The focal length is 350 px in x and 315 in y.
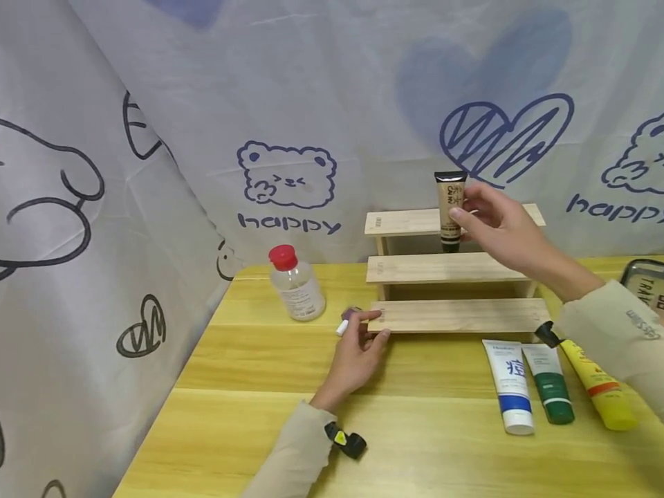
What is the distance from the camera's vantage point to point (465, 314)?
0.56 meters

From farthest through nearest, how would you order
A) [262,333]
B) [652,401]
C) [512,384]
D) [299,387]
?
[262,333] → [299,387] → [512,384] → [652,401]

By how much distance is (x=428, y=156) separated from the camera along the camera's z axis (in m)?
0.54

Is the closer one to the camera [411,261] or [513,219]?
[513,219]

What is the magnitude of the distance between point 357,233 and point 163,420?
18.85 inches

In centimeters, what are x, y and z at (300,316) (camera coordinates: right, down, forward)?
(-5.8, 14.1, 66.7)

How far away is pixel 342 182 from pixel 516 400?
0.47m

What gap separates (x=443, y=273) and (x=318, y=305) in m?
0.25

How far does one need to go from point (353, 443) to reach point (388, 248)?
1.250 feet

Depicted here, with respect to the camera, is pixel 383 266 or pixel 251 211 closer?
pixel 383 266

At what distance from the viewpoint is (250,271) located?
33.67 inches

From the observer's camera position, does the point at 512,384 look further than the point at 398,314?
No

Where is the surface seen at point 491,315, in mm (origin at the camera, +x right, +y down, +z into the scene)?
(262, 121, 547)

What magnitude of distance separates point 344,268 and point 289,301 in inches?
7.49

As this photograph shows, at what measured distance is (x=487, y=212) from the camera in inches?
16.47

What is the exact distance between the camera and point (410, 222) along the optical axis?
59.5cm

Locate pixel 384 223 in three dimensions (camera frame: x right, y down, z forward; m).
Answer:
(0.092, -0.049, 0.607)

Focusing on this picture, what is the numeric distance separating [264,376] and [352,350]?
0.577ft

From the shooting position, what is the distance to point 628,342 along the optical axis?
28.8 centimetres

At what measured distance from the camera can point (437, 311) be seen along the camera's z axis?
582 mm

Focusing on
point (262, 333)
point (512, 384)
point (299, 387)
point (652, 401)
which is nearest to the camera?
point (652, 401)

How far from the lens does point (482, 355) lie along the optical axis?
54.9 cm

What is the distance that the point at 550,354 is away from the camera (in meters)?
0.51
